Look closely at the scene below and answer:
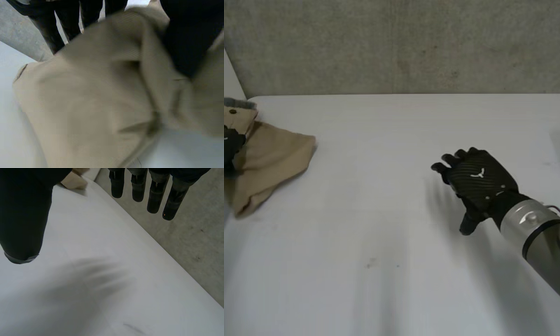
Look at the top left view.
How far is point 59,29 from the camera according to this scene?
1.532 ft

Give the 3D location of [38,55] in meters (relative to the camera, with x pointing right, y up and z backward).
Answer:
(-0.259, 0.105, -0.477)

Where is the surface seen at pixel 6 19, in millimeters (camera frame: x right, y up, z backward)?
(-323, 201, -415)

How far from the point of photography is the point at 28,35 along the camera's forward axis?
1.468 ft

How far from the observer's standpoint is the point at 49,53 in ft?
1.596

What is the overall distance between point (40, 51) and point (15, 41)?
77 millimetres

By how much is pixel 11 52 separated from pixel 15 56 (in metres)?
0.018

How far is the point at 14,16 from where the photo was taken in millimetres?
419

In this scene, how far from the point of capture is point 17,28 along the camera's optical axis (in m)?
0.431

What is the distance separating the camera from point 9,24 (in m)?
0.422

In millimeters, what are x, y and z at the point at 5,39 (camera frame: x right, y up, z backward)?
(-341, 145, -433)

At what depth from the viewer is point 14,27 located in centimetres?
42.8

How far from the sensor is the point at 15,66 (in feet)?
1.265

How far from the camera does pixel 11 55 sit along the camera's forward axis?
0.409m
